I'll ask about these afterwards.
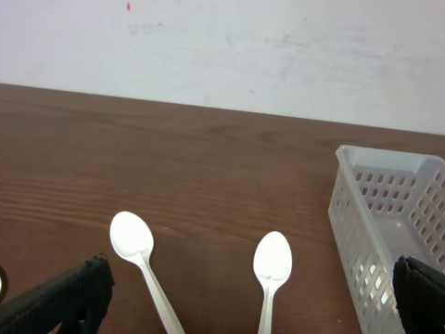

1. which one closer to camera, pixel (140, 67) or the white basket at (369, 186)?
white basket at (369, 186)
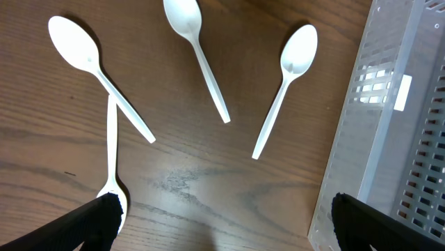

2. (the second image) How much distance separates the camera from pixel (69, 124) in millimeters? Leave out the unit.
263
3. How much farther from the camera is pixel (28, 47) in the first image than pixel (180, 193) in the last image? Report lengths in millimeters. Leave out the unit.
278
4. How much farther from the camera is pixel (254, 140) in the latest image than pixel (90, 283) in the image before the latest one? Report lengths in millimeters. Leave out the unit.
192
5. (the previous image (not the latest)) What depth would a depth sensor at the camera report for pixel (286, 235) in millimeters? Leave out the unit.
336
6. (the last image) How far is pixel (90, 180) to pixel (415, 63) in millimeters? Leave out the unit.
429
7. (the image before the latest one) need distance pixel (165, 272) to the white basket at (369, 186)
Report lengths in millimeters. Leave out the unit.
249
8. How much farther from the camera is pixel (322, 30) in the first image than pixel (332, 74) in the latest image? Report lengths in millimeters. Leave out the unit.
217
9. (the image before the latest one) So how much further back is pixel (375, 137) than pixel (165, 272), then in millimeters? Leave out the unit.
274
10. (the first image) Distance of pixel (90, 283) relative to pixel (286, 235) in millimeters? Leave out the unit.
274
